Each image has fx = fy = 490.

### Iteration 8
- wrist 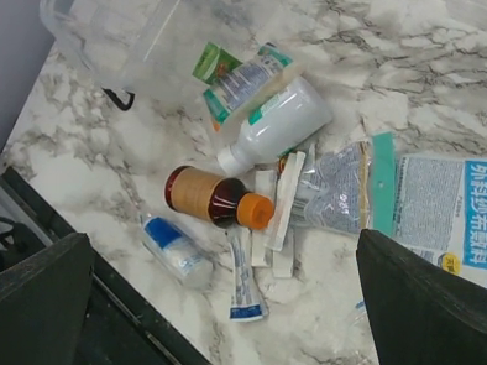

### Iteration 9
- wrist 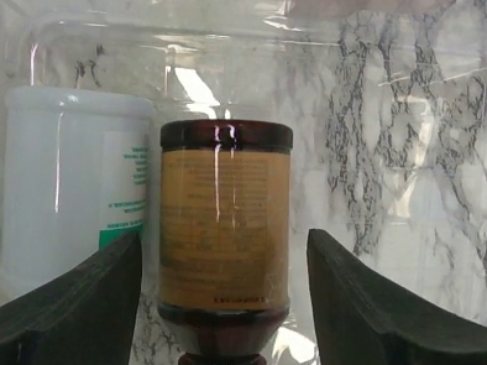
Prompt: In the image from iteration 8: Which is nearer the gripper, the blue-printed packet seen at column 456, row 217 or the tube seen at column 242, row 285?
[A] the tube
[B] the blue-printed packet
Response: [B]


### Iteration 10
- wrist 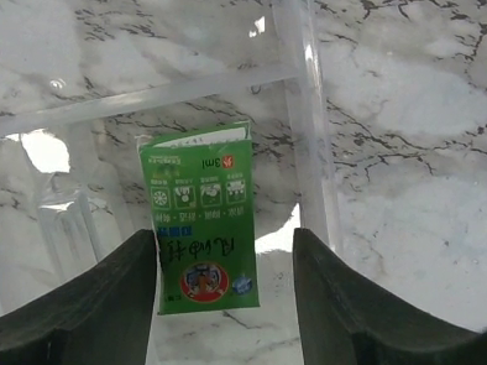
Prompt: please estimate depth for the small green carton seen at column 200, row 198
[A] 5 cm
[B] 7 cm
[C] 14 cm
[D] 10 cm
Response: [C]

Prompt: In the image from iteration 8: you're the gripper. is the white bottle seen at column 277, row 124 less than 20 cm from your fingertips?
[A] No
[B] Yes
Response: [A]

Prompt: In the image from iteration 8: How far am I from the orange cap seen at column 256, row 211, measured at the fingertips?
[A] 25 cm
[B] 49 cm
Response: [A]

